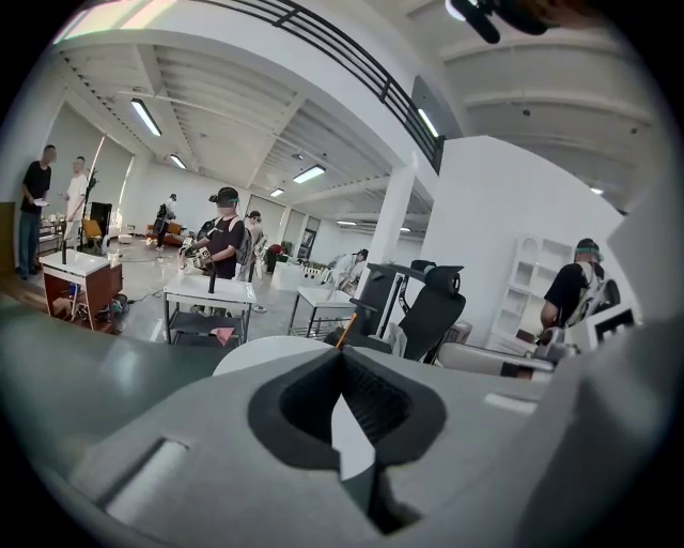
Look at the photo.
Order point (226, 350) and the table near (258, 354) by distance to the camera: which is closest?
The table near (258, 354).
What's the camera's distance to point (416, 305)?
1.00 meters.
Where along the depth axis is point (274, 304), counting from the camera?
3.00 meters.
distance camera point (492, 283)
1.60 meters.
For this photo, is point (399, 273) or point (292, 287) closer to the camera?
Point (399, 273).
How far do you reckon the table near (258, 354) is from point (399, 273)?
1.08 meters.
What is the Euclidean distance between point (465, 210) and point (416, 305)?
2.02 meters.
